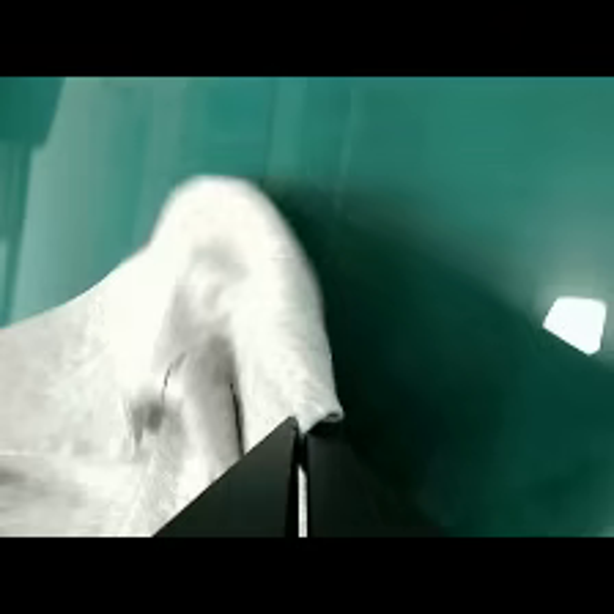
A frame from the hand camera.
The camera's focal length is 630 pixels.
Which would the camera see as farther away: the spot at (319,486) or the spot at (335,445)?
the spot at (335,445)
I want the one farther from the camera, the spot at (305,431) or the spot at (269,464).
the spot at (305,431)
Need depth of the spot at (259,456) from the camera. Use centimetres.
about 14 cm
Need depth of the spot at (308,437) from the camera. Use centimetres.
about 15 cm
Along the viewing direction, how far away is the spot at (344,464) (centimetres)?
about 13 cm
